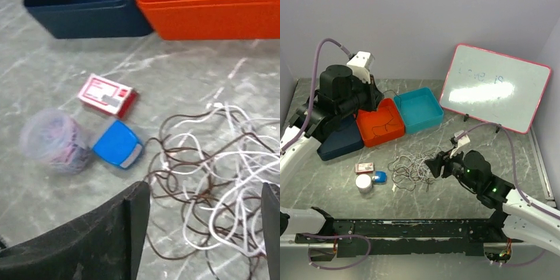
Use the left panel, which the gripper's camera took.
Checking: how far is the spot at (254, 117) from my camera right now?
about 33.1 centimetres

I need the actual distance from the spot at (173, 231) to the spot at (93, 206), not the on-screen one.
about 10.0 centimetres

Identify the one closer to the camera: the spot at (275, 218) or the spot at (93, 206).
the spot at (275, 218)

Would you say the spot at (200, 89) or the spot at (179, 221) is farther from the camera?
the spot at (200, 89)

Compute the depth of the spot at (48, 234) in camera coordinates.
about 9.6 centimetres

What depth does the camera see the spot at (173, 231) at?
about 32.4 centimetres

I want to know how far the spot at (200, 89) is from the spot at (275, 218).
about 28.7 centimetres

